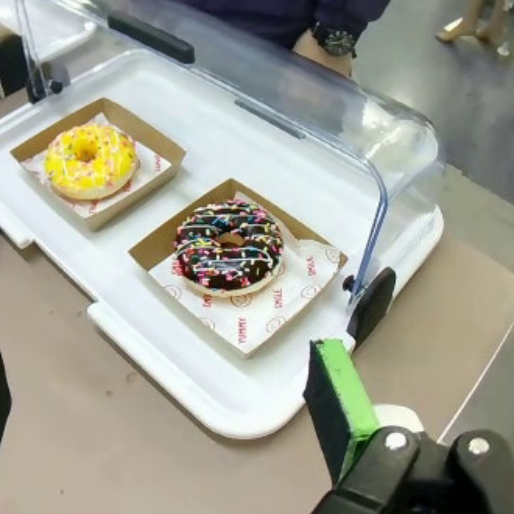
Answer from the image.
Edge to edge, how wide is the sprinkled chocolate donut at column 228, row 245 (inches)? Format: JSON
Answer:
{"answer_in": 3.5}
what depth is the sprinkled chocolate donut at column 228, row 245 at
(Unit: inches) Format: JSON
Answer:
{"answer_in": 18.5}
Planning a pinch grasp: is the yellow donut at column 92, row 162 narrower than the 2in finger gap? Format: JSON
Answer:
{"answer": false}
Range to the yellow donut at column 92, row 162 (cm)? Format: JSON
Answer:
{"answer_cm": 55.5}
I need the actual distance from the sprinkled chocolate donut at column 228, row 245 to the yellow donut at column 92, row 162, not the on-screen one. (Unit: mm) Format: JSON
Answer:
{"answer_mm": 171}
